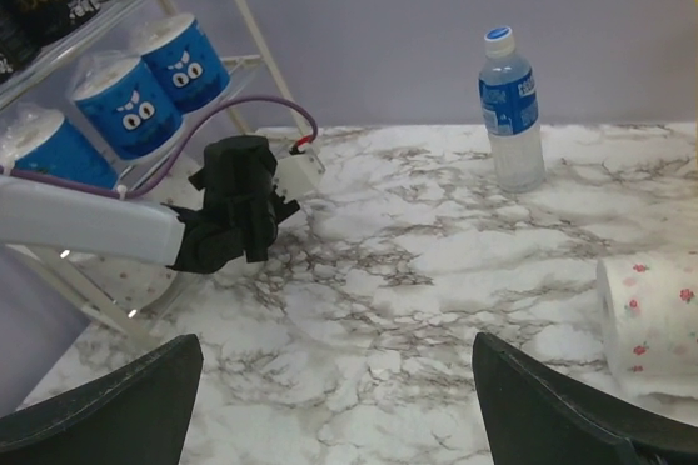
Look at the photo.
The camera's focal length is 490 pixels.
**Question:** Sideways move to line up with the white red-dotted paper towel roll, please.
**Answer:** 25.9 centimeters to the right

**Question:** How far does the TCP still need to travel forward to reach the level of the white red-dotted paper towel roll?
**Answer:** 14.8 centimeters

